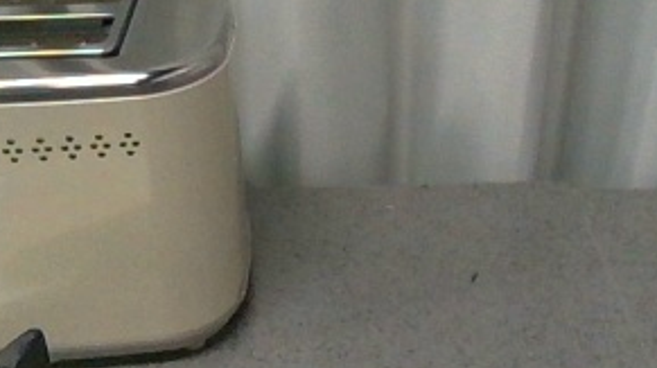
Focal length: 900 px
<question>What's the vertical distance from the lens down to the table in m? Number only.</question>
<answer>0.351</answer>
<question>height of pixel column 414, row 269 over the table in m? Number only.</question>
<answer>0.000</answer>
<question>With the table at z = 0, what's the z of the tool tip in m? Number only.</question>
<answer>0.281</answer>
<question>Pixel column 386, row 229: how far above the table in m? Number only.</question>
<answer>0.000</answer>
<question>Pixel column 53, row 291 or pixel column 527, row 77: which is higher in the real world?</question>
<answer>pixel column 527, row 77</answer>
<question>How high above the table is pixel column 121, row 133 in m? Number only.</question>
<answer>0.152</answer>
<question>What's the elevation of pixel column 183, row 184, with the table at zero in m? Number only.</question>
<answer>0.118</answer>
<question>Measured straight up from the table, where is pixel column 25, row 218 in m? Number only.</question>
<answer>0.108</answer>
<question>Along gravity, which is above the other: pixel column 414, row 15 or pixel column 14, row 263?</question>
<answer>pixel column 414, row 15</answer>
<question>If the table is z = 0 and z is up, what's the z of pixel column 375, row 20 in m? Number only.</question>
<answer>0.114</answer>
